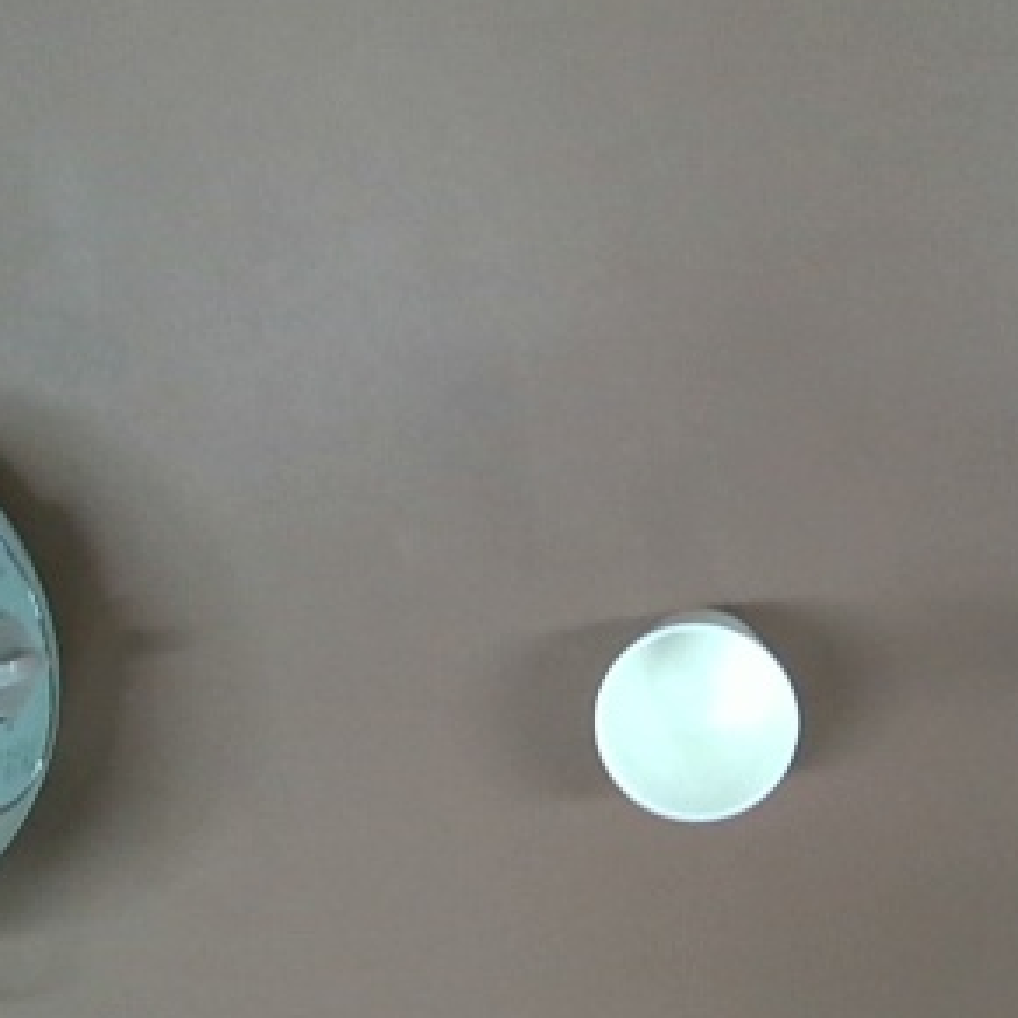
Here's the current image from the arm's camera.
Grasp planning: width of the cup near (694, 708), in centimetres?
7.4 centimetres.
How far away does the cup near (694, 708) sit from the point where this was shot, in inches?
20.0 inches.
